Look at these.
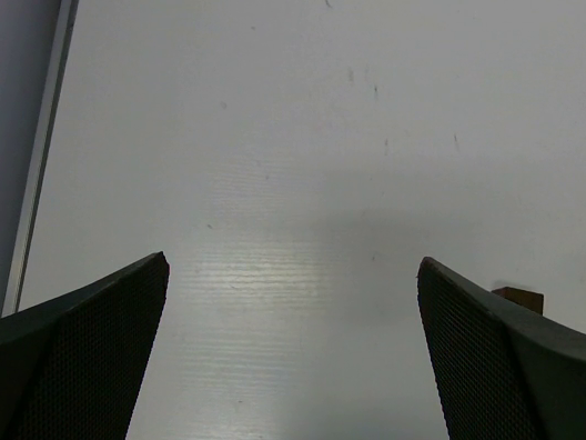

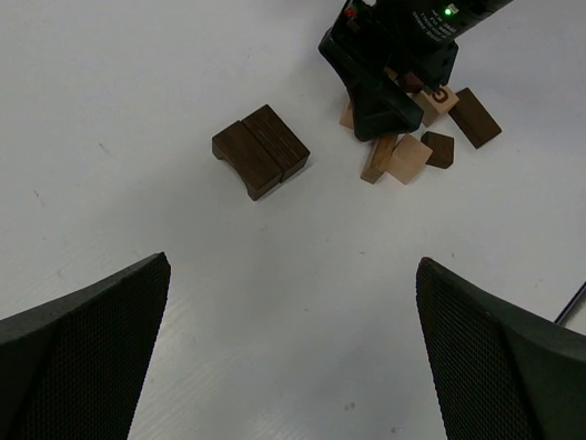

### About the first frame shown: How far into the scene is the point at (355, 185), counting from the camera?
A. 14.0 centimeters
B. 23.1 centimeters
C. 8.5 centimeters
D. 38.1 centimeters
D.

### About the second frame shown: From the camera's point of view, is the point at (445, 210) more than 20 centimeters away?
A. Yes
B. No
A.

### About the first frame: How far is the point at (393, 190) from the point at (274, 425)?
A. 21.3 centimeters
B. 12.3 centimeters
A.

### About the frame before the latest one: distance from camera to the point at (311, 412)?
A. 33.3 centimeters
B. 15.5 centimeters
A.

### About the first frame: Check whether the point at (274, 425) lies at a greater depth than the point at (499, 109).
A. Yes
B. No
B.

